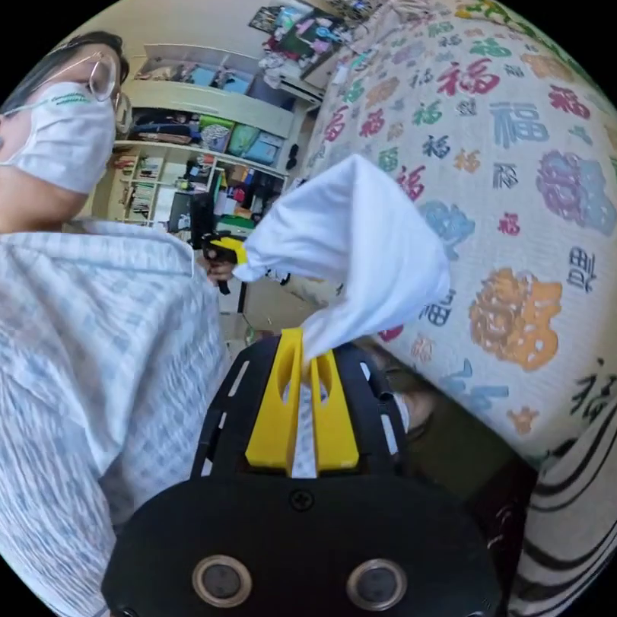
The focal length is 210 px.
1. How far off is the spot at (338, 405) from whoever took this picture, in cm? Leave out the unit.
7.2
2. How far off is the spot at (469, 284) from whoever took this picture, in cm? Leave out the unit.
35.9
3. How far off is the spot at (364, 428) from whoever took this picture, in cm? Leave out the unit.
6.3
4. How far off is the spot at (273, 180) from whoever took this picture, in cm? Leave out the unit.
234.0
